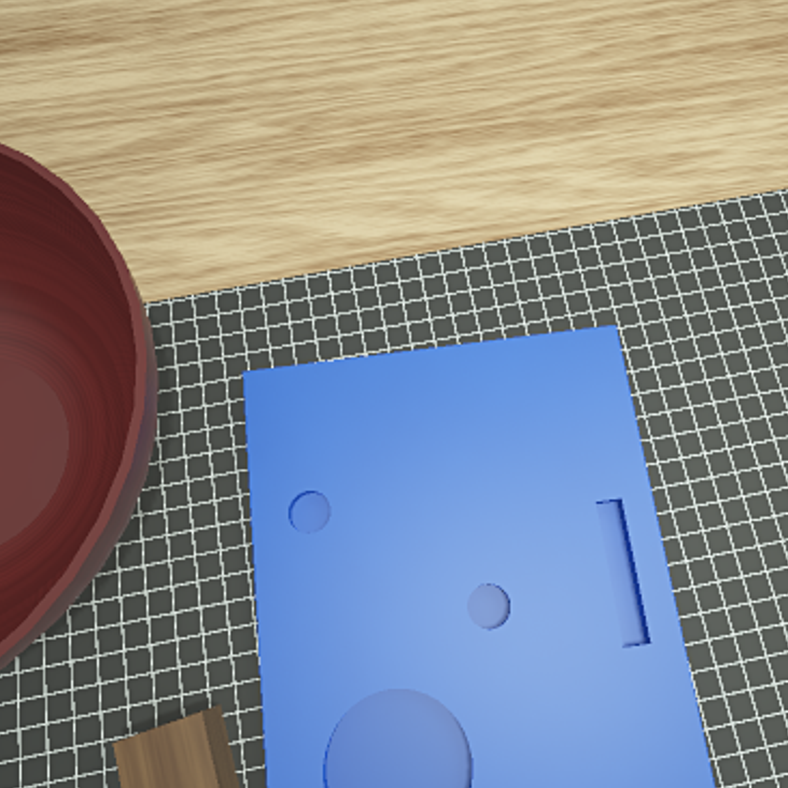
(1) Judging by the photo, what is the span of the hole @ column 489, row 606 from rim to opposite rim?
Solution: 0.016 meters.
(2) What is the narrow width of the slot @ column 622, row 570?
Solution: 0.010 meters.
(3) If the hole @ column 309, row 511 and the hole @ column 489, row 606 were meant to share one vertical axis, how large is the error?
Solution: 0.074 meters.
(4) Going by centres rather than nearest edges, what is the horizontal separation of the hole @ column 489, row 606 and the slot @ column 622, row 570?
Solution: 0.051 meters.
